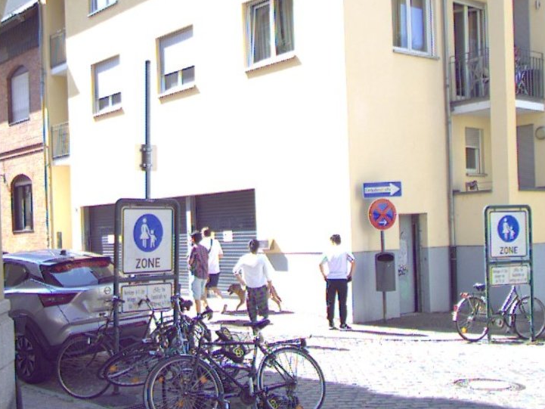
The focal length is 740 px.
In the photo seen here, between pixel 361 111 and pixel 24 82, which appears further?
pixel 24 82

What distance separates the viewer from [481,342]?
11.4 meters

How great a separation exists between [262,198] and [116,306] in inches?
306

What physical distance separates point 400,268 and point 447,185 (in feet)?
6.82

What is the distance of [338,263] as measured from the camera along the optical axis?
1376cm

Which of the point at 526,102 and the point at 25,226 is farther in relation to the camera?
the point at 25,226

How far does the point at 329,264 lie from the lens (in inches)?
542

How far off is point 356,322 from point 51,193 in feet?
41.9

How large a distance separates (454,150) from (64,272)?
34.0 ft

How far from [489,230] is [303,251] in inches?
150

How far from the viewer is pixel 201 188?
17828 millimetres

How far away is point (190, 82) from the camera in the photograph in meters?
17.8

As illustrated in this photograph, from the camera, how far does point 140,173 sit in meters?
19.1

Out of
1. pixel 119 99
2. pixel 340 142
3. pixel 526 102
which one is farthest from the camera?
pixel 119 99

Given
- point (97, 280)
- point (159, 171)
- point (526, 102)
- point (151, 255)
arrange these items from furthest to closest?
1. point (159, 171)
2. point (526, 102)
3. point (97, 280)
4. point (151, 255)

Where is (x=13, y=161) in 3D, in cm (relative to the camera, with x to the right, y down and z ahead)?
(-893, -145, 2468)

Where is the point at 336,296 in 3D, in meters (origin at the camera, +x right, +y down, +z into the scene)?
(1.11, 1.62, 13.77)

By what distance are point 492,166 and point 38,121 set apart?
46.4 feet

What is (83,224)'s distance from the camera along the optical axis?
21.7 m

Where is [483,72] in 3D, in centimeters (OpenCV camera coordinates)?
(419, -256, 1619)

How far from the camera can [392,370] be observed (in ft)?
29.0

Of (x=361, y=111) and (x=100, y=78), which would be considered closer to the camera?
(x=361, y=111)

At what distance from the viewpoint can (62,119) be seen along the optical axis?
76.2ft
